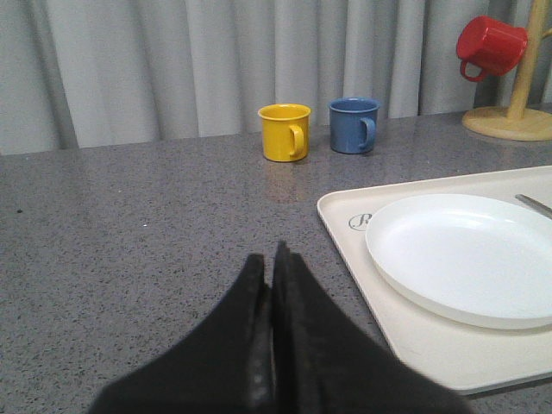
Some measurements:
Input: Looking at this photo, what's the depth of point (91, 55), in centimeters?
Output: The camera is 64.3 centimeters from point (91, 55).
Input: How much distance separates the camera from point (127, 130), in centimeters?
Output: It's about 70.4 centimeters away.
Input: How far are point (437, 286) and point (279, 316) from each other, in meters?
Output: Around 0.291 meters, point to point.
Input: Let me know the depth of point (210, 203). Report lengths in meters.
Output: 0.508 meters.
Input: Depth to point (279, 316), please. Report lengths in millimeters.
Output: Maybe 99 millimeters.
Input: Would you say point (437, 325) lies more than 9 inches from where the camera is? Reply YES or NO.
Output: YES
